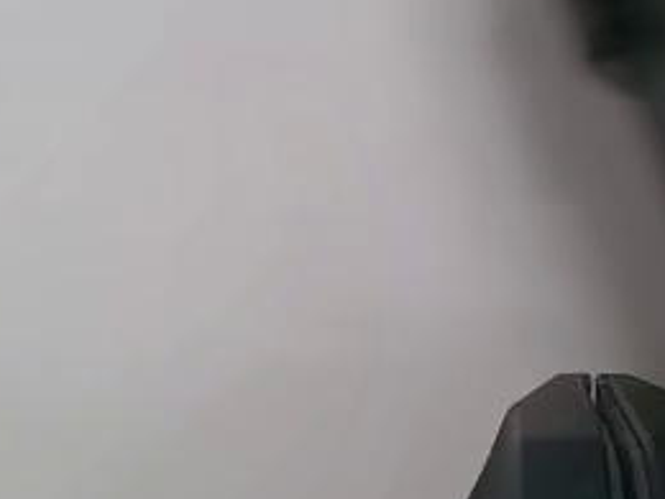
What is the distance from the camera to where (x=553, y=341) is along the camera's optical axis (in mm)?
101

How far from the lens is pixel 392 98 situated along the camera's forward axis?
116mm

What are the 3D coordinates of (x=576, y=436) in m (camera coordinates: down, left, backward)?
(0.014, -0.018, -0.074)

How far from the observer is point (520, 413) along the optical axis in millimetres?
77

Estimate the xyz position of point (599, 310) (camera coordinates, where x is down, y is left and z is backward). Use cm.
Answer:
(0.6, -2.7, -10.1)

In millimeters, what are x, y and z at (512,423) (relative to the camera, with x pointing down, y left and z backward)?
(13, -14, -76)

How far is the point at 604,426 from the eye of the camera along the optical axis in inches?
3.00

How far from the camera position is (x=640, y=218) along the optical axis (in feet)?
0.35

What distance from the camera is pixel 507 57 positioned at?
0.380ft

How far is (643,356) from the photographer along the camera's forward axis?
0.10 metres

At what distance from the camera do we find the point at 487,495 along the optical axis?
0.230 ft

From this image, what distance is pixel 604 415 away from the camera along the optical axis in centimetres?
7.8
